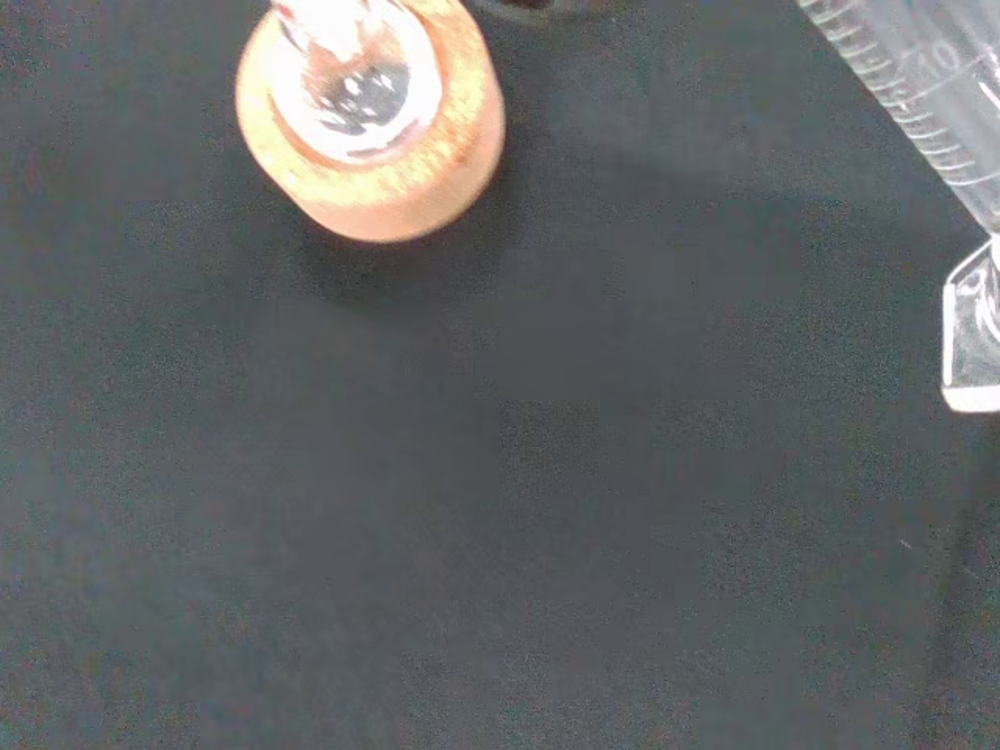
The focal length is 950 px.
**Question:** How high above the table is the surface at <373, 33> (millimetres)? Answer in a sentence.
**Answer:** Its height is 46 millimetres.

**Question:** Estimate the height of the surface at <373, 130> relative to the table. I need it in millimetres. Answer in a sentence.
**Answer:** Its height is 35 millimetres.

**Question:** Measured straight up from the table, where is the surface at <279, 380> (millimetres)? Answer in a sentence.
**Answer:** Its height is 0 millimetres.

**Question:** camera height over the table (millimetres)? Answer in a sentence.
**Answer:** The camera is at 293 millimetres.

